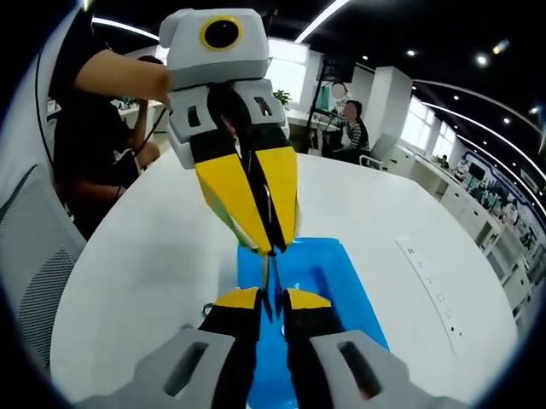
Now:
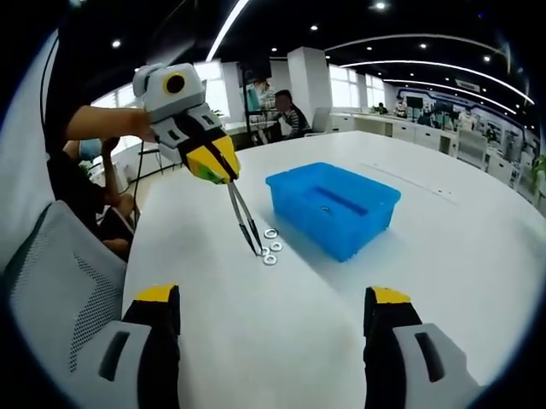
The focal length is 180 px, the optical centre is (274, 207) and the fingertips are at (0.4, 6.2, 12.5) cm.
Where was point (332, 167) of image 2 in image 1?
[344, 253]
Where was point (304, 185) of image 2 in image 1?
[306, 261]
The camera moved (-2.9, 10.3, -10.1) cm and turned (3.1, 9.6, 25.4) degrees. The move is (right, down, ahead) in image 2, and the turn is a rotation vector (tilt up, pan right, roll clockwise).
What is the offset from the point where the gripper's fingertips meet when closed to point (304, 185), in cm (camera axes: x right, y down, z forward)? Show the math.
Same point in image 1: (306, 261)
Lens distortion: small
With the camera's turn undone = (306, 261) rotated by (-3.1, -9.6, -25.4) degrees = (299, 258)
Parallax in y = 258 − 185 = 73 px
Pixels from centre = 258 − 207 = 51 px
Depth = (focal length × move down − pixels from centre × move ahead) / parallax = (180 × 10.3 − 51 × (-10.1)) / 73 = (1854 − (-515.1)) / 73 = 2369.1 / 73 = 32.5 cm
Right of the camera ≈ 5.6 cm
Down from the camera ≈ -4.1 cm
From the fingertips = (right, down, depth) − fingertips = (5.6, -4.1, 32.5) − (0.4, 6.2, 12.5) = (5.2, -10.3, 20.0) cm
Between the fingers? no
